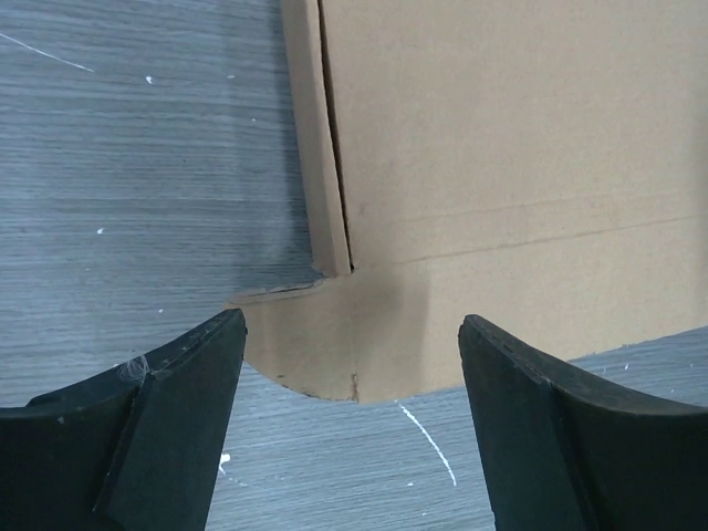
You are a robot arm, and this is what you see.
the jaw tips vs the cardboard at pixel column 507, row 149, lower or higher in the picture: lower
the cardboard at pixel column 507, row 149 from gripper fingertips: 9.7 cm
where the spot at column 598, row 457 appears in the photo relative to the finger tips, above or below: below
